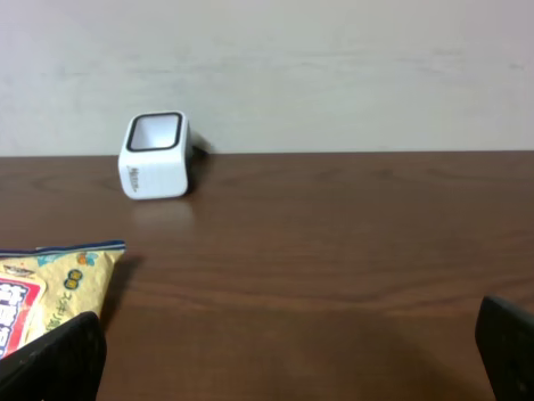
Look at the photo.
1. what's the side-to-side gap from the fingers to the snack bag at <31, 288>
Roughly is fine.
left 0.20 m
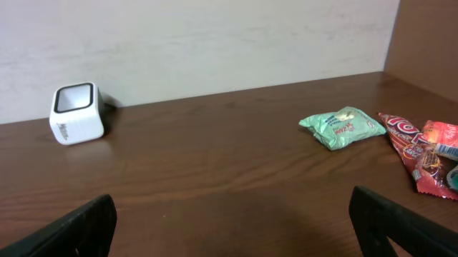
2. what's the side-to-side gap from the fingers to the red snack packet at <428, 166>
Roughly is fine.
right 0.27 m
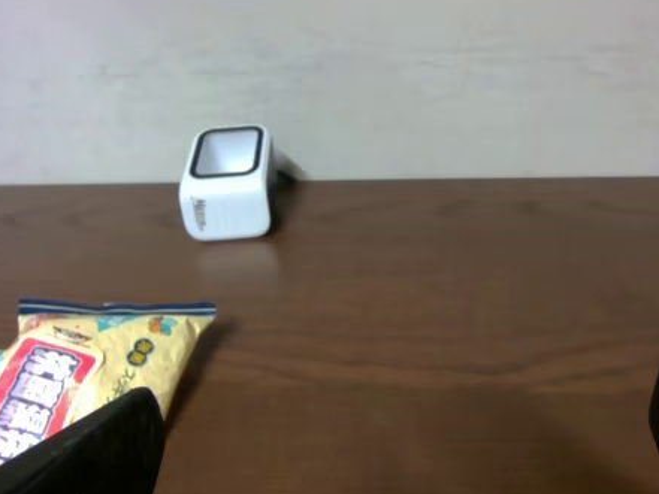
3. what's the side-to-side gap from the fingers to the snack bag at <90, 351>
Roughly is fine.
left 0.20 m
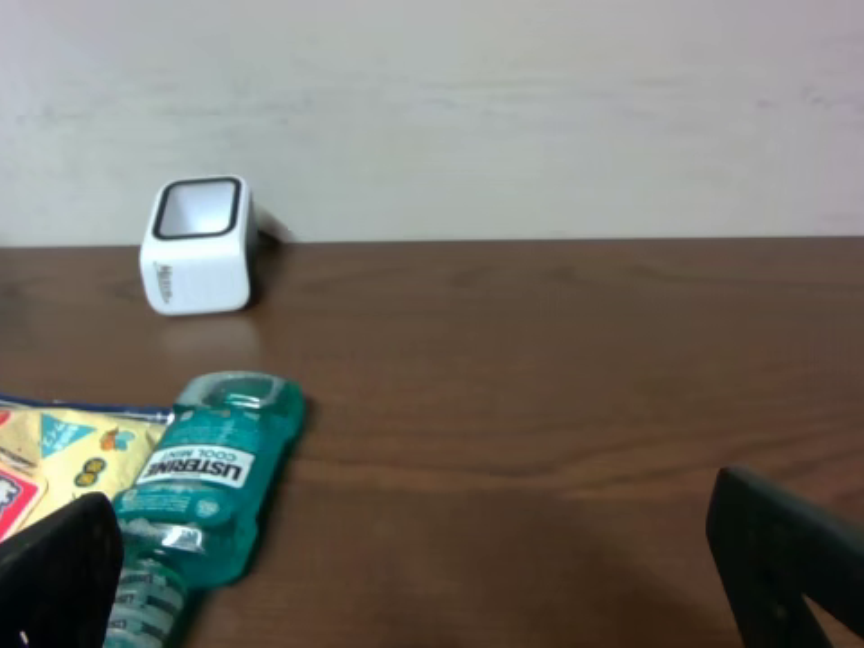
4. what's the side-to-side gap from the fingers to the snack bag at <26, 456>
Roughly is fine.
left 0.20 m
